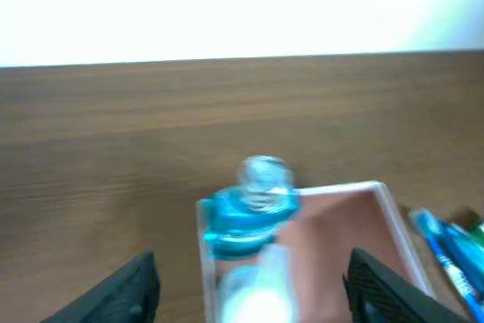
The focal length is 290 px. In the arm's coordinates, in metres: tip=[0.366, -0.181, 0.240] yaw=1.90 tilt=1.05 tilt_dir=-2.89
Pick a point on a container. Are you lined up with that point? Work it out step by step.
Container: at (347, 218)
Spot straight below the gripper: (228, 311)
Gap right in the picture ≈ 0.155 m
Gap up in the picture ≈ 0.125 m
Picture right, in the arm's axes = (cos(yaw), sin(yaw)) = (cos(1.90), sin(1.90)) = (-0.323, 0.946)
Picture up, in the arm's axes = (-sin(yaw), cos(yaw)) = (-0.946, -0.323)
Move = gap right × picture right + gap up × picture up = 0.155 × (-0.323, 0.946) + 0.125 × (-0.946, -0.323) = (-0.168, 0.106) m
Goal = tip + move = (0.366, -0.181) + (-0.168, 0.106) = (0.198, -0.075) m
Distance to move = √((-0.168)² + 0.106²) = 0.199 m
Lined up (within 0.02 m)? 0.199 ≥ 0.02, so no
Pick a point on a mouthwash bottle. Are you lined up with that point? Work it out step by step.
Mouthwash bottle: at (249, 207)
Spot straight below the gripper: (228, 311)
Gap right in the picture ≈ 0.011 m
Gap up in the picture ≈ 0.069 m
Picture right, in the arm's axes = (cos(yaw), sin(yaw)) = (cos(1.90), sin(1.90)) = (-0.323, 0.946)
Picture up, in the arm's axes = (-sin(yaw), cos(yaw)) = (-0.946, -0.323)
Move = gap right × picture right + gap up × picture up = 0.011 × (-0.323, 0.946) + 0.069 × (-0.946, -0.323) = (-0.069, -0.012) m
Goal = tip + move = (0.366, -0.181) + (-0.069, -0.012) = (0.297, -0.193) m
Distance to move = √((-0.069)² + (-0.012)²) = 0.070 m
Lined up (within 0.02 m)? 0.070 ≥ 0.02, so no
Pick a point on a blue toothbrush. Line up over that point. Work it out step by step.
Blue toothbrush: at (428, 225)
Spot straight below the gripper: (228, 311)
Gap right in the picture ≈ 0.264 m
Gap up in the picture ≈ 0.118 m
Picture right, in the arm's axes = (cos(yaw), sin(yaw)) = (cos(1.90), sin(1.90)) = (-0.323, 0.946)
Picture up, in the arm's axes = (-sin(yaw), cos(yaw)) = (-0.946, -0.323)
Move = gap right × picture right + gap up × picture up = 0.264 × (-0.323, 0.946) + 0.118 × (-0.946, -0.323) = (-0.197, 0.212) m
Goal = tip + move = (0.366, -0.181) + (-0.197, 0.212) = (0.169, 0.031) m
Distance to move = √((-0.197)² + 0.212²) = 0.289 m
Already lined up (within 0.02 m)? 0.289 ≥ 0.02, so no
